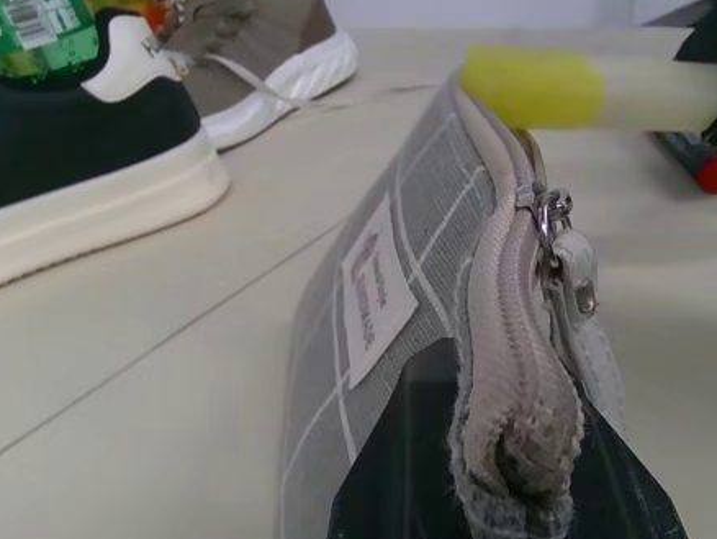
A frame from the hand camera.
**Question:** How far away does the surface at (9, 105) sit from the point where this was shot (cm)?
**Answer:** 33.1

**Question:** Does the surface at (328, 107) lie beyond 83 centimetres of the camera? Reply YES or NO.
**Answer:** NO.

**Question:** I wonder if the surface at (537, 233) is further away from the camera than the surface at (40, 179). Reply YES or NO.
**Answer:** NO.

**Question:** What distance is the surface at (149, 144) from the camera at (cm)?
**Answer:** 36.0

